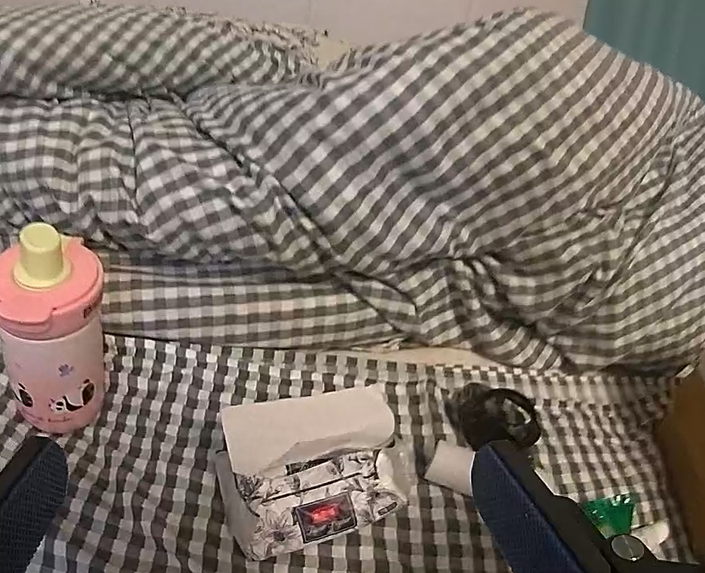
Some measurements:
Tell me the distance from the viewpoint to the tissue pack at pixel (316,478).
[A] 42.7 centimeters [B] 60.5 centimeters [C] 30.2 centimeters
C
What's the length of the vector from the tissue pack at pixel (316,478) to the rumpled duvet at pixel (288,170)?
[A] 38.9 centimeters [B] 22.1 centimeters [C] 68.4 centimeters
B
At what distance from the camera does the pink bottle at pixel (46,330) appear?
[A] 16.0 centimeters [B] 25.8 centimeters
B
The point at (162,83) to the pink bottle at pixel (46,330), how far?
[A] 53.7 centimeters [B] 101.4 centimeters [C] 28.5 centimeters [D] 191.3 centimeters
C
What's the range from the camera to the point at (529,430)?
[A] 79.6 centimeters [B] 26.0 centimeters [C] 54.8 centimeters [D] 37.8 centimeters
D
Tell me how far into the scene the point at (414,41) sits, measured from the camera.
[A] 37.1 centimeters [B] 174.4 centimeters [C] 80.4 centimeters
A
